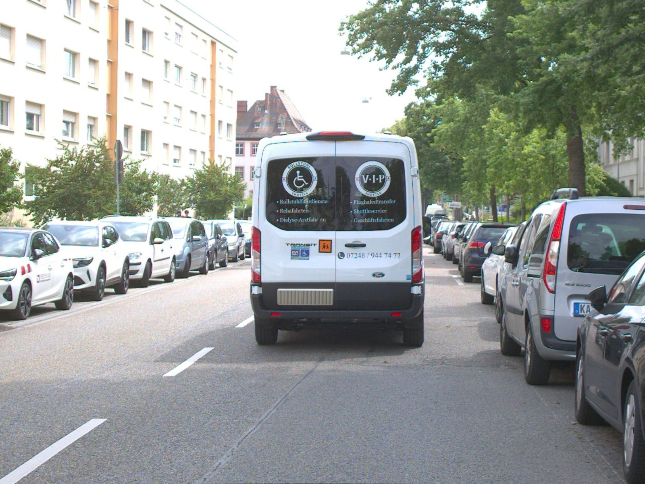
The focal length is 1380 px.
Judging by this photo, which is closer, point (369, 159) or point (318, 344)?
point (369, 159)

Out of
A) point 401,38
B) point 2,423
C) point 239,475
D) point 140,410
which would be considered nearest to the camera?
point 239,475

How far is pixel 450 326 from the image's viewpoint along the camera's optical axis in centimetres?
1922

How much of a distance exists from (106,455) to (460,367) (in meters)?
6.27

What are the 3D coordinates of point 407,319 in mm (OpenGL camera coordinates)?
(915, -832, -14934)

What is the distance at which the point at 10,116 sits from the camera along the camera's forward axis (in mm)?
53637

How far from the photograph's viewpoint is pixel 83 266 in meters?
24.4

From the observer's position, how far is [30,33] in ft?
183

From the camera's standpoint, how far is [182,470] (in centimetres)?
801

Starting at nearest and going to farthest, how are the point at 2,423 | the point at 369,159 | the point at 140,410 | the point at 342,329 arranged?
the point at 2,423
the point at 140,410
the point at 369,159
the point at 342,329

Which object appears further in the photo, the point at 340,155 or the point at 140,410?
the point at 340,155

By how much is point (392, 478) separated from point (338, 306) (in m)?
7.08

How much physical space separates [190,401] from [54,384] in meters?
1.97

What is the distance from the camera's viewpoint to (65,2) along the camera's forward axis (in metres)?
59.9

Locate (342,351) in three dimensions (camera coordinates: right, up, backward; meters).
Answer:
(0.22, -1.22, -15.40)

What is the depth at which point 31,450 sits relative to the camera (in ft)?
29.2

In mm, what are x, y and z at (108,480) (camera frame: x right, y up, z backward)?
(-1231, -1360, -7921)

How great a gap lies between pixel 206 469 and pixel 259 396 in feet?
11.6

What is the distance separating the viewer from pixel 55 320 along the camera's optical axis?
71.2 feet

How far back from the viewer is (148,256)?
31.9 meters

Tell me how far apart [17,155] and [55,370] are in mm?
35195

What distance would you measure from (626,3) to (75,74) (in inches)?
1587
